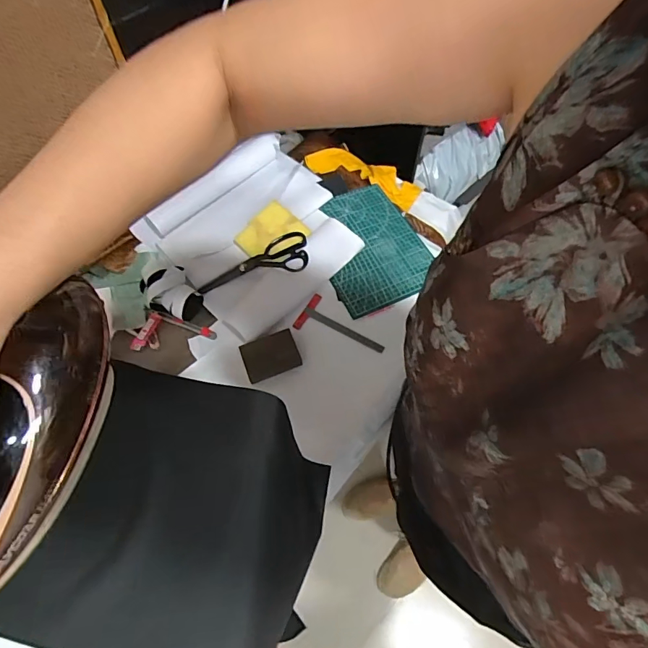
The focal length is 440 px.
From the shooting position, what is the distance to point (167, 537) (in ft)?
1.119

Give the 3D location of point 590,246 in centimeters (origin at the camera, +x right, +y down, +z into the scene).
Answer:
(10.7, -3.1, 17.6)

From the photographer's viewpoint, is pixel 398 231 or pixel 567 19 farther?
pixel 398 231

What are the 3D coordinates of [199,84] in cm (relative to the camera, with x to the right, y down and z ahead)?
(-7.5, -14.4, 26.4)

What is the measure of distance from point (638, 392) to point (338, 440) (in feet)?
1.925

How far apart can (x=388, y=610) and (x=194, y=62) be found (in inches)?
53.05

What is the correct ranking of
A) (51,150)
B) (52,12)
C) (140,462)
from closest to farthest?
(51,150), (140,462), (52,12)

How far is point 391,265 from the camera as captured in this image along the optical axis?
0.886m

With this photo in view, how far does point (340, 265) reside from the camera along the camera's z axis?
878 millimetres

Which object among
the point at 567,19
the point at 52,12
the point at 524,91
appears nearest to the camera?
the point at 567,19

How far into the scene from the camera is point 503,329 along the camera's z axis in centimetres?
21.9

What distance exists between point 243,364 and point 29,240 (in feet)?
1.796

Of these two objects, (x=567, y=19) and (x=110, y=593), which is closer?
(x=567, y=19)

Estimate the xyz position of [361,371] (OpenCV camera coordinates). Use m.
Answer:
(0.067, 0.084, 0.780)

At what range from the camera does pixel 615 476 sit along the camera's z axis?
0.188 meters

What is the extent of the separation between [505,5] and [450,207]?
1.119 meters

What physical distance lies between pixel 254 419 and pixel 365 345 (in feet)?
1.451

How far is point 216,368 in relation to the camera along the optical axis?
76.8cm

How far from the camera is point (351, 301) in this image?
0.846m

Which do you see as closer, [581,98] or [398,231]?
[581,98]

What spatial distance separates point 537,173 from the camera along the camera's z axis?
191 millimetres

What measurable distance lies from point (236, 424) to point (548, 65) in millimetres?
324

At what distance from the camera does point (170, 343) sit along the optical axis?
31.90 inches
